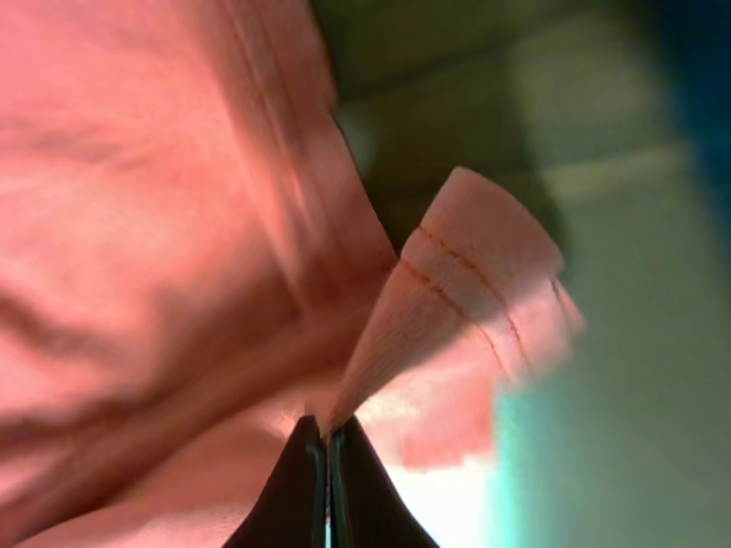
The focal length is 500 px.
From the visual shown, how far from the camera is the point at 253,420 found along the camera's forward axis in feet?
0.51

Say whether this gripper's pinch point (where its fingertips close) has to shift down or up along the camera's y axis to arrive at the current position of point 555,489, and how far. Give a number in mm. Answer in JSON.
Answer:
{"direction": "down", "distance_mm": 46}

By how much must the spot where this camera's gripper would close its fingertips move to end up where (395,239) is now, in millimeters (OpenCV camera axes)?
(17, -45, 55)

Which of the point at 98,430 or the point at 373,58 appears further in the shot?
the point at 98,430

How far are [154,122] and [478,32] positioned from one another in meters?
0.09

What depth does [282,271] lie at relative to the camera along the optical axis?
14.4 centimetres

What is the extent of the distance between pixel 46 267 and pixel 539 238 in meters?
0.15

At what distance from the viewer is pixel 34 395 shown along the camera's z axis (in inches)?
6.38

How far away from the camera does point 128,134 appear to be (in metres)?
0.13

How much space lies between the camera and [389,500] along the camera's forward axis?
0.212 feet

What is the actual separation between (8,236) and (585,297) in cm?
17.8

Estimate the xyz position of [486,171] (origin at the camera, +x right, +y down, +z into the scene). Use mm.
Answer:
(34, -29, 143)

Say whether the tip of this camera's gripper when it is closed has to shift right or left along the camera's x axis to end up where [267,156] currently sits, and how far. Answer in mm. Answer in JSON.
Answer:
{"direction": "left", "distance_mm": 19}

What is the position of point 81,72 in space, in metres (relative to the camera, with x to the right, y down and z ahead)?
(-0.078, -0.055, 0.128)

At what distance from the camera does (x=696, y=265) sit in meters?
0.15

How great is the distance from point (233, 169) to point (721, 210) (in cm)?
13.7

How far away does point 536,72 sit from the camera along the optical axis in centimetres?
13.2

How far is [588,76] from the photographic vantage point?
5.20 inches

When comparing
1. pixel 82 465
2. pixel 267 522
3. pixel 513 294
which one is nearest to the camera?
pixel 267 522

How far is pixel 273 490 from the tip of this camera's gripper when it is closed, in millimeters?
30

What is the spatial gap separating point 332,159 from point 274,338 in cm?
5.6

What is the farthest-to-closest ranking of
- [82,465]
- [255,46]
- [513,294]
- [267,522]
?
[82,465] > [513,294] > [255,46] > [267,522]

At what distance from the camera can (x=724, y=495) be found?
18.8 centimetres

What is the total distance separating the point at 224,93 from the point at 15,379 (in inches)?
4.81

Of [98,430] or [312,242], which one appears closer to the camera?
[312,242]

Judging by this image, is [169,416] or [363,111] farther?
[169,416]

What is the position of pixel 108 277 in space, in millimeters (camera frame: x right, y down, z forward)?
(-80, 1, 148)
